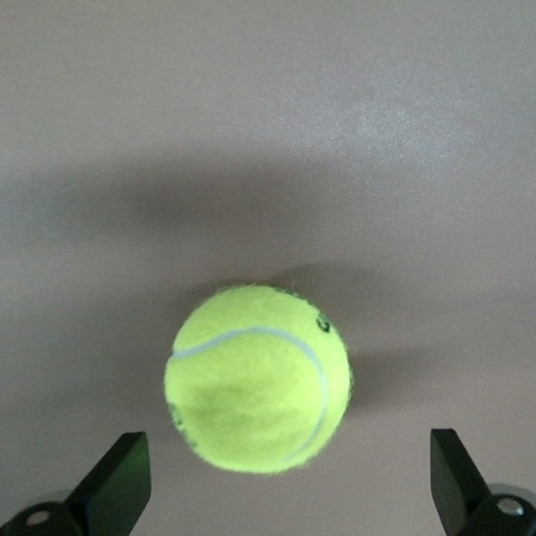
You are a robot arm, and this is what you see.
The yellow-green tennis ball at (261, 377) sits 2.8 centimeters from the gripper's fingertips.
